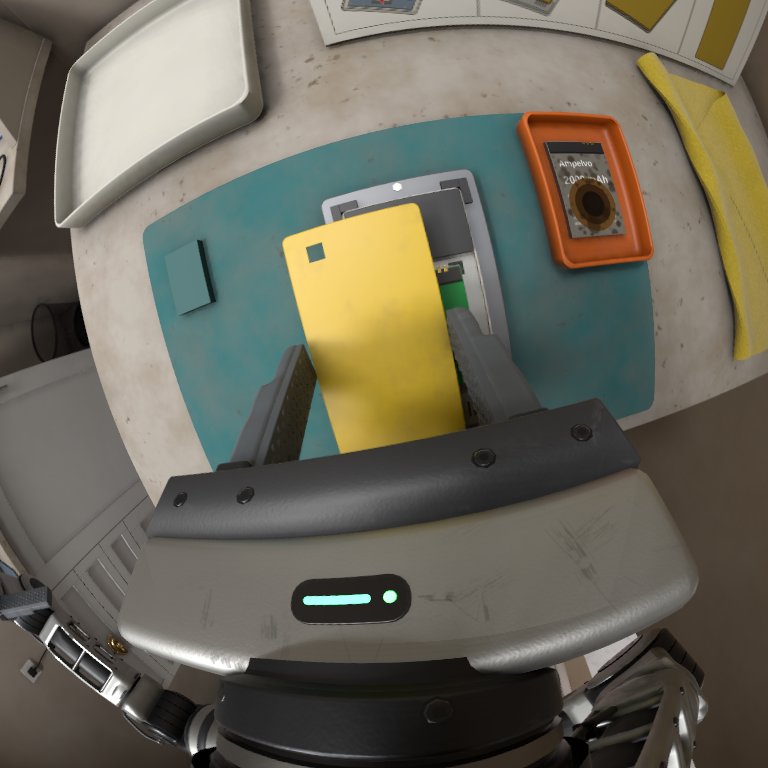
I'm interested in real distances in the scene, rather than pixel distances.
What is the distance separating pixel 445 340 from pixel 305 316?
0.066 meters

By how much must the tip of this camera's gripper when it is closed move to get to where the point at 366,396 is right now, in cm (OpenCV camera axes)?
(-0.6, 2.4, 0.8)

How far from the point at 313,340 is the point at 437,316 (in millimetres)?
59

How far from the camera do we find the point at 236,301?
19.3cm

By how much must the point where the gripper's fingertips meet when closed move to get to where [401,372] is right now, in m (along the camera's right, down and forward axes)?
(0.011, 0.013, 0.003)

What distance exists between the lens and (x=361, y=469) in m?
0.064

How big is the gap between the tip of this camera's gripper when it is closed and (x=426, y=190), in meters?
0.091

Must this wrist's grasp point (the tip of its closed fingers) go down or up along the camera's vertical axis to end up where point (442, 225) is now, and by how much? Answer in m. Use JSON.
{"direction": "up", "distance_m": 0.064}

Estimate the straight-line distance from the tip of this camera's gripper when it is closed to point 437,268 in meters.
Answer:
0.056

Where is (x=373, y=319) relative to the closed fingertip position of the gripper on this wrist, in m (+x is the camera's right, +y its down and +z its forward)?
(-0.002, -0.011, -0.003)

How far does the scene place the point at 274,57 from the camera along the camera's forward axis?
0.471 ft

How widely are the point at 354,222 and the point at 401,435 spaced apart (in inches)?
4.13

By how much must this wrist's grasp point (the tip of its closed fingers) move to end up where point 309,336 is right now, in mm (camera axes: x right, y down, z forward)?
(-33, -4, 1)

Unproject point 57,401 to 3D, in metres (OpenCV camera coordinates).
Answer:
(-1.043, 0.056, 0.682)

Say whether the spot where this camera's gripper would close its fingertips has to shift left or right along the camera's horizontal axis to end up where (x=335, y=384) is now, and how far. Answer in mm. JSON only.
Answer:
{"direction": "left", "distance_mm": 21}

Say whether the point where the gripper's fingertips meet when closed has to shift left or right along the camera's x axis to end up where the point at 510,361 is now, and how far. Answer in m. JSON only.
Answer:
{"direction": "right", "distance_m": 0.044}

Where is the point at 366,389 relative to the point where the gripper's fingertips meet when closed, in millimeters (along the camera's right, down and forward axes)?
(-6, 21, 7)

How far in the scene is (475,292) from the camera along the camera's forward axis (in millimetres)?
170

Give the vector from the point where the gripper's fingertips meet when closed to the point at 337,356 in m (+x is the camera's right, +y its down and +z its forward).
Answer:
(-0.019, 0.005, 0.003)

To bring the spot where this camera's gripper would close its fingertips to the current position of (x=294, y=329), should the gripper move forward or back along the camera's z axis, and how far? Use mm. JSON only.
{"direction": "forward", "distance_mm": 45}
